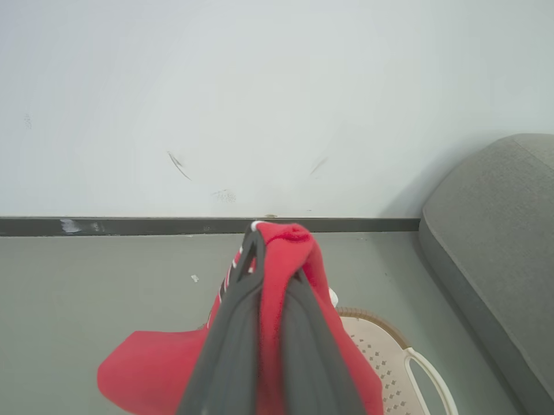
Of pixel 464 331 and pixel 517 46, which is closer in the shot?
pixel 517 46

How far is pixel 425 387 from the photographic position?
0.448 meters

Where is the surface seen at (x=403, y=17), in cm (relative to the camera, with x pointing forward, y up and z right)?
(36.2, 25.3, 16.8)

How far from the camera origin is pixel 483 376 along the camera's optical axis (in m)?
0.493

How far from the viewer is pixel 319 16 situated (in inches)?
13.56

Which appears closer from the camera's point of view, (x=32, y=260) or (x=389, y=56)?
(x=389, y=56)

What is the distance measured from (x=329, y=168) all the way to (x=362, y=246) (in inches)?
9.01

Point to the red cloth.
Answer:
(285,253)

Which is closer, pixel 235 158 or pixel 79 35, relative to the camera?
pixel 79 35

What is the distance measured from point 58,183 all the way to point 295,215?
43.1cm

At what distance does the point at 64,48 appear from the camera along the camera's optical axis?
0.314 m

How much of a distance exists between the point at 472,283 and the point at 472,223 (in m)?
0.105

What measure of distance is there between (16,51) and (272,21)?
0.305m

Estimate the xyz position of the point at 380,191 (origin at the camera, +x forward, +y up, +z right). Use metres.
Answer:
(0.610, 0.035, 0.222)

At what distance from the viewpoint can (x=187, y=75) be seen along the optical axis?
1.198 ft

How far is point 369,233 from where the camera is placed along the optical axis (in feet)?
2.273

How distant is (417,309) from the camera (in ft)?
1.857

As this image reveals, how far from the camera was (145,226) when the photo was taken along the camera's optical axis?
0.536 meters
